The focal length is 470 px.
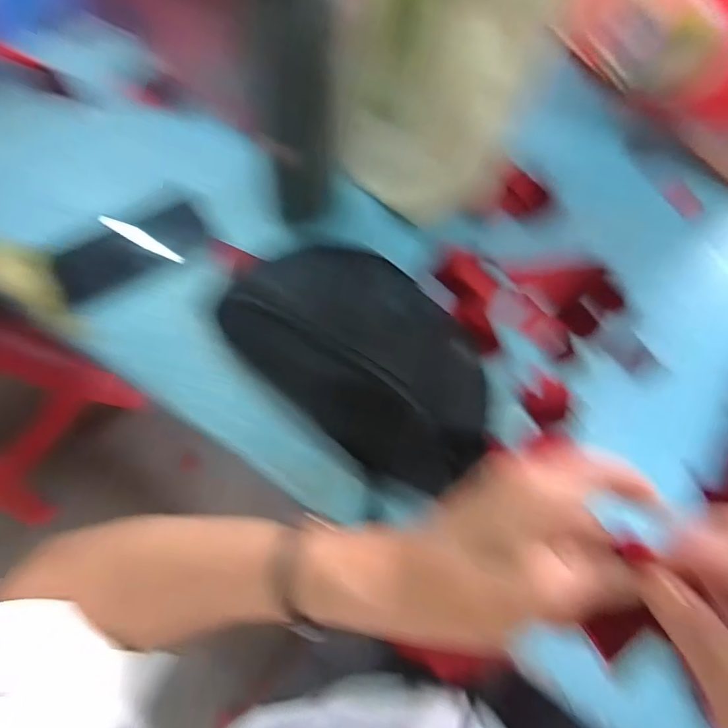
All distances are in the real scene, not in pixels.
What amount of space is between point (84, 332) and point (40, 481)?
2.374 feet

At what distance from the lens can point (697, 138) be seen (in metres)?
0.53

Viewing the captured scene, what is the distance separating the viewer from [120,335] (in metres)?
0.43

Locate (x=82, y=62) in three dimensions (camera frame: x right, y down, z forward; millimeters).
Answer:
(-337, -361, 566)

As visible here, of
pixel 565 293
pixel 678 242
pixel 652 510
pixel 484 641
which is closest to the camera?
pixel 484 641

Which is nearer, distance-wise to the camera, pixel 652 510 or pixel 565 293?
pixel 652 510

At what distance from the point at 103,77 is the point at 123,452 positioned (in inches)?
31.58

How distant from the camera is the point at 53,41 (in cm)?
56.8

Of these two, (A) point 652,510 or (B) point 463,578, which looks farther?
(A) point 652,510

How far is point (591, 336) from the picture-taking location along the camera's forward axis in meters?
0.46

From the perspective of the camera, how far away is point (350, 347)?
0.37 metres

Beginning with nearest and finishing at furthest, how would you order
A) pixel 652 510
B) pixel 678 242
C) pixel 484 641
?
pixel 484 641, pixel 652 510, pixel 678 242

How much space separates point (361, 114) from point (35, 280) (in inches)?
13.76

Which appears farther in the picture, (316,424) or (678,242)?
(678,242)

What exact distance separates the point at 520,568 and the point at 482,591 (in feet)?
0.06

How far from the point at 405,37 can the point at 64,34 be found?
1.492 feet

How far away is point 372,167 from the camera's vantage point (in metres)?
0.46

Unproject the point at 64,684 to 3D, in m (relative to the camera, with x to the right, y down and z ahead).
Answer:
(-0.136, 0.146, 0.215)

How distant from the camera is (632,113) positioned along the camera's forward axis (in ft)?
1.80

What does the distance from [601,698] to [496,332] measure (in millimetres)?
295

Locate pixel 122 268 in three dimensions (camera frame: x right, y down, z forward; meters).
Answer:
(-0.237, -0.093, 0.464)

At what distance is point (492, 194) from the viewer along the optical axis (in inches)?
18.95

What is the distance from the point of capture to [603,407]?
423 mm
